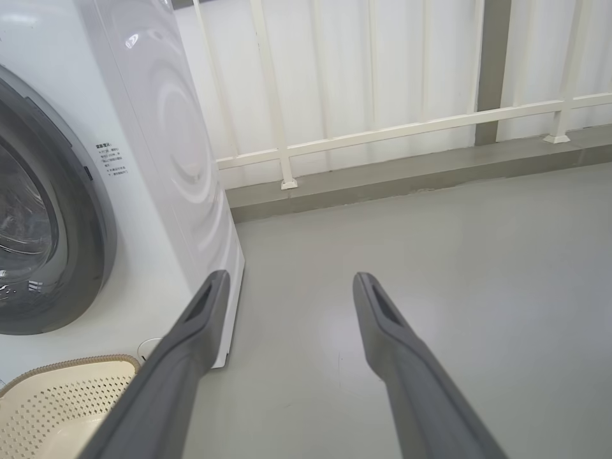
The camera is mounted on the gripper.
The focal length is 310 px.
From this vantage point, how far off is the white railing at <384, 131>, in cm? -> 122.8 cm
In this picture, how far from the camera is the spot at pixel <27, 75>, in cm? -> 34.7 cm
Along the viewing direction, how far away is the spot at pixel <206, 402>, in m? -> 0.577 m
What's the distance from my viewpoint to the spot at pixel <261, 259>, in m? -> 1.008 m
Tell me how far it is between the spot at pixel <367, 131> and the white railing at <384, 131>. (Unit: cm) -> 6.5 cm
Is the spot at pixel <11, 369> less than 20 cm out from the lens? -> No
